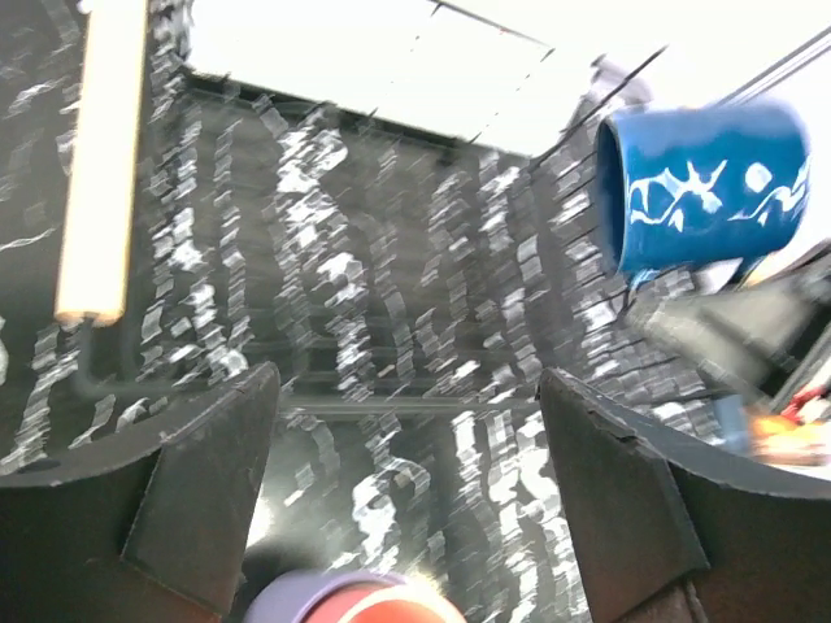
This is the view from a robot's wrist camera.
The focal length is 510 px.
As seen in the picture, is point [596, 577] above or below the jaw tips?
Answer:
below
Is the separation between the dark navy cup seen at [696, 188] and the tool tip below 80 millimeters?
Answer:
no
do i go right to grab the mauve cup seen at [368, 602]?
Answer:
no
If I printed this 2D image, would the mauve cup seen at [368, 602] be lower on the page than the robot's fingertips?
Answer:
yes
